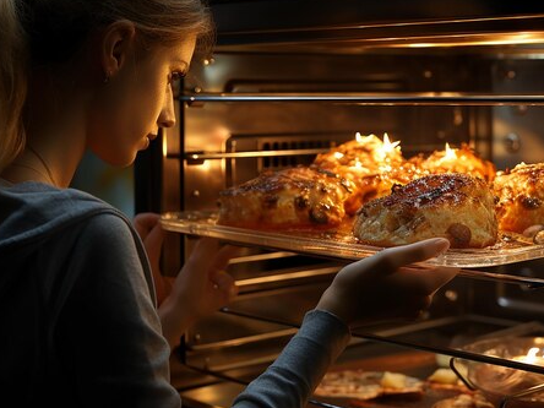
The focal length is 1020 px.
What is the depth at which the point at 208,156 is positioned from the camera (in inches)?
70.6

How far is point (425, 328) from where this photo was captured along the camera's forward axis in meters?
2.20

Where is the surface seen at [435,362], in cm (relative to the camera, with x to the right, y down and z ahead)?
(32, 31, 199)

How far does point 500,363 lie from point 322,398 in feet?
1.67

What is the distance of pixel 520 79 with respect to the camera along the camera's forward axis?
81.0 inches

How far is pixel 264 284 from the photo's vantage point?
6.41 ft

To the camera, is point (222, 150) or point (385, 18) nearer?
point (385, 18)

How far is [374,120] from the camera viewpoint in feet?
6.83

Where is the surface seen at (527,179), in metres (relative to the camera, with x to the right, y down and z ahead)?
(0.41, -0.04, 1.66)

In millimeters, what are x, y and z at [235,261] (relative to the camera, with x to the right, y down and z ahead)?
(-67, 108, 1908)

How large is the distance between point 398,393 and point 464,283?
1.65ft

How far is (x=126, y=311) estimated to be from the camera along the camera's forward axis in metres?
1.06

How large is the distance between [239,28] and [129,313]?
2.14 feet

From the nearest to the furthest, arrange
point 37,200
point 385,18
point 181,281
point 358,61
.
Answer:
point 37,200 → point 385,18 → point 181,281 → point 358,61

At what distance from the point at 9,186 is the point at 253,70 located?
79 centimetres

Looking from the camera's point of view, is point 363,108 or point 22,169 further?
point 363,108

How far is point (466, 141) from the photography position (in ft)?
7.11

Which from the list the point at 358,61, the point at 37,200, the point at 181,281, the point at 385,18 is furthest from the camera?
the point at 358,61

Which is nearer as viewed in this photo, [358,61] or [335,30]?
[335,30]

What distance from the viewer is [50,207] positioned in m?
1.08

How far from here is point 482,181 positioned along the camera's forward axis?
1.56 meters

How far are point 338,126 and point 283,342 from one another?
444 mm

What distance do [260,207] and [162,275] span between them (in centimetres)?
23
